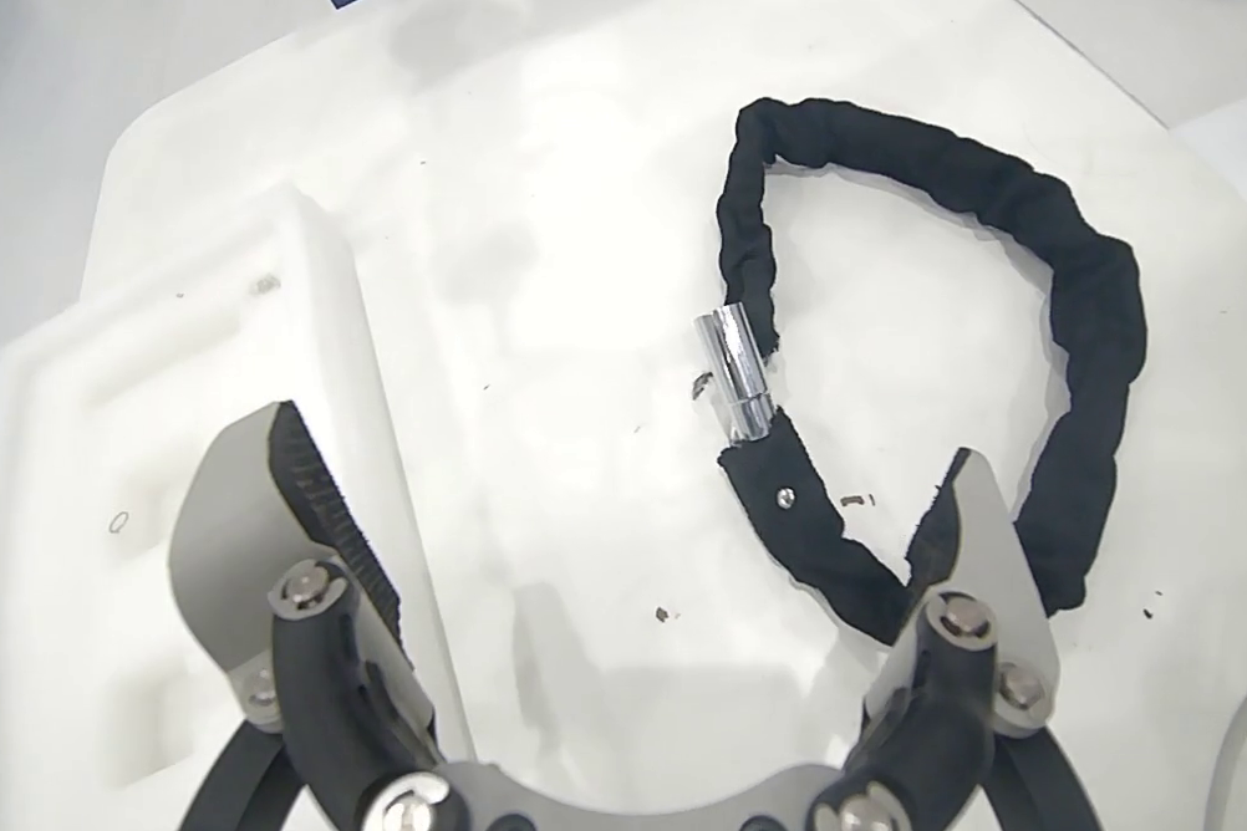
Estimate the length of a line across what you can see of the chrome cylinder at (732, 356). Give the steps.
Real span ≈ 5.1 cm
Edge pixels: (718, 308), (756, 439)
Apparent span = √((756 - 718)² + (439 - 308)²) = 136 px
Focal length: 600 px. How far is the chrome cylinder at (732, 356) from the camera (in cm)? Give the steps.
Depth = focal length · real span / apparent span = 600 · 5.1 / 136 = 22.5 cm
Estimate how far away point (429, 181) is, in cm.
35.1
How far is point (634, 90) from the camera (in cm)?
34.6
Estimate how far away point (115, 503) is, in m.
0.259
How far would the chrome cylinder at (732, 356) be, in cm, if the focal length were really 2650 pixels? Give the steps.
Depth = focal length · real span / apparent span = 2650 · 5.1 / 136 = 99.4 cm
